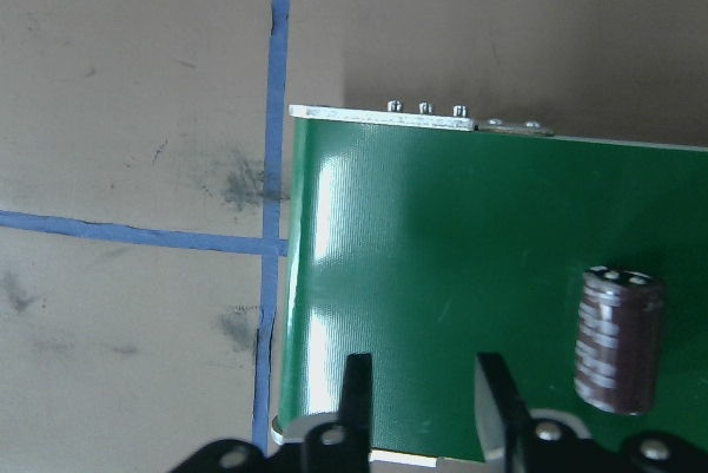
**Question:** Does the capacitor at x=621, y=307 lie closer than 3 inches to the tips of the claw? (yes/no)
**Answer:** No

